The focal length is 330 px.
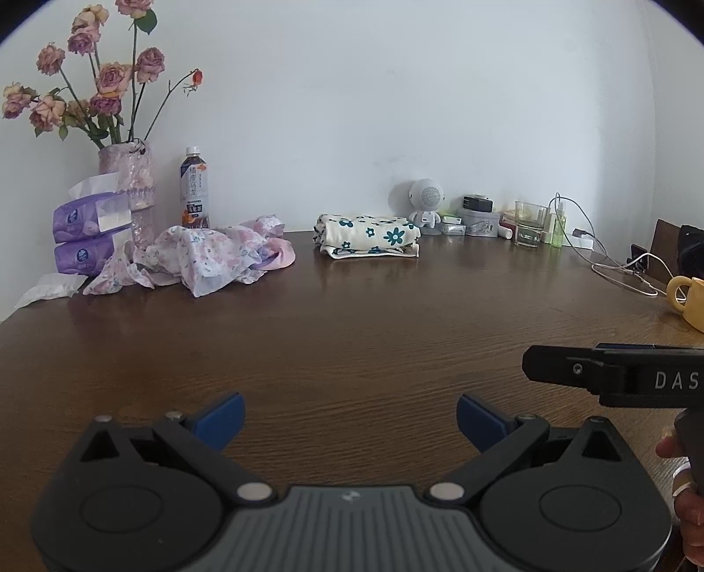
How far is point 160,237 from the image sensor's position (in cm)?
40.6

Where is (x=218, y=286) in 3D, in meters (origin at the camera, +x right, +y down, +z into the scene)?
(-0.165, -0.039, 0.380)

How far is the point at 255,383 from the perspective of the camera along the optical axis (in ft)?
0.743

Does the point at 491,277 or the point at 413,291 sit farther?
the point at 491,277

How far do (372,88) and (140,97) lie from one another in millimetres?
517

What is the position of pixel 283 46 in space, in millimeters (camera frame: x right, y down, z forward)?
(-157, -614, 539)

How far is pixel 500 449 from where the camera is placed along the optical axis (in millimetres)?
73

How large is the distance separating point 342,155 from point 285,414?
0.660 m

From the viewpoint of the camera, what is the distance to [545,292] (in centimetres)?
41.9

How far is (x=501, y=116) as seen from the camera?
724 mm

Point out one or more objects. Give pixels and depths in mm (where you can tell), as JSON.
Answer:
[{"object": "yellow mug", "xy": [689, 302]}, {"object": "brown wooden table", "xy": [352, 334], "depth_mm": 297}, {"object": "drink bottle", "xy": [193, 188], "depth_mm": 583}]

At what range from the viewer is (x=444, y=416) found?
200 mm

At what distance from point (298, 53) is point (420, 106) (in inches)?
12.79

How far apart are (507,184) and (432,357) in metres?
0.791

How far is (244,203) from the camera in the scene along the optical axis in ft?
2.238

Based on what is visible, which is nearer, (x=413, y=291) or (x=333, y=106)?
(x=413, y=291)

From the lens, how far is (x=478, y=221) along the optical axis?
2.516 ft

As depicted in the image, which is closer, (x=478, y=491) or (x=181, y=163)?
(x=478, y=491)
